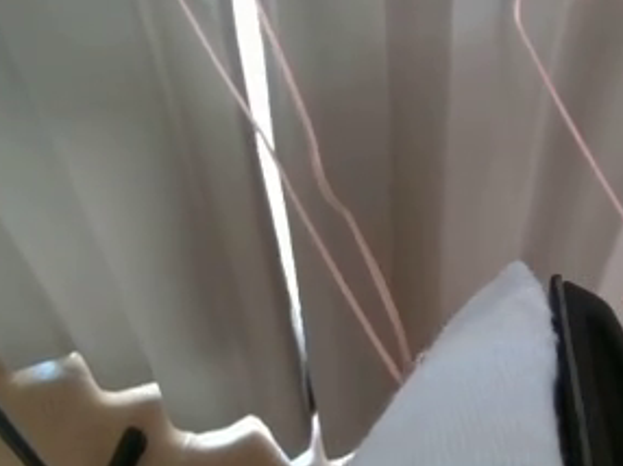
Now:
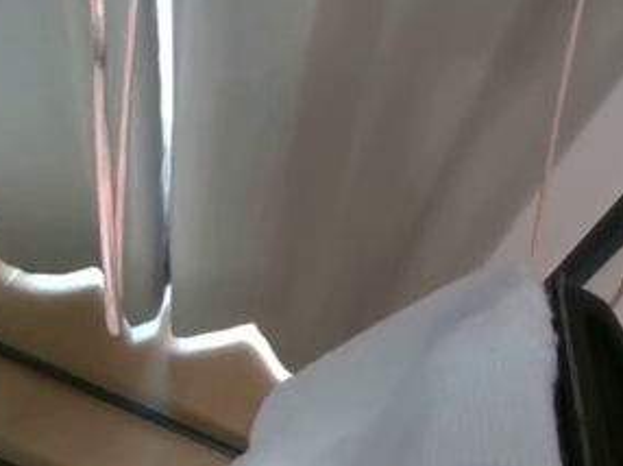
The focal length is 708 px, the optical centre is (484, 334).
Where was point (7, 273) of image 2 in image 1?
[182, 438]
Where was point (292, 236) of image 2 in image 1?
[412, 338]
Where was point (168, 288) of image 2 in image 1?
[315, 417]
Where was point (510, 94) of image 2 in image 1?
[569, 159]
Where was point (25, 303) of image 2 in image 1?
[201, 461]
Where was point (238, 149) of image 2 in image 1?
[352, 275]
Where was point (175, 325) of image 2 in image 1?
[327, 449]
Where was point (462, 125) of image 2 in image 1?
[535, 197]
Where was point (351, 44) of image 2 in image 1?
[427, 160]
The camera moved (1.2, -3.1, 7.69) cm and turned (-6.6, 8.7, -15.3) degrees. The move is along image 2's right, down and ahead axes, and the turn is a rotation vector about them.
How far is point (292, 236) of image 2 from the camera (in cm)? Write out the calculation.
Same point in image 1: (412, 338)
Lens distortion: small
Corrected for the turn = (412, 338) rotated by (6.6, -8.7, 15.3) degrees = (314, 221)
Parallax in x = 314 - 292 = 22 px
Pixels from centre = 314 - 484 = -170 px
Depth = (focal length · move right - pixels from centre · move ahead) / parallax = (708 · 1.2 - (-170) · 7.69) / 22 = (849.6 - (-1307.3)) / 22 = 2156.9 / 22 = 98.0 cm
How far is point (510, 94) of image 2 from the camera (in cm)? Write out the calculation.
Same point in image 1: (569, 159)
Lens distortion: small
Corrected for the turn = (569, 159) rotated by (6.6, -8.7, 15.3) degrees = (518, 88)
Parallax in x = 518 - 510 = 8 px, too small to triangulate
Depth by eye ≈ 65.1 cm
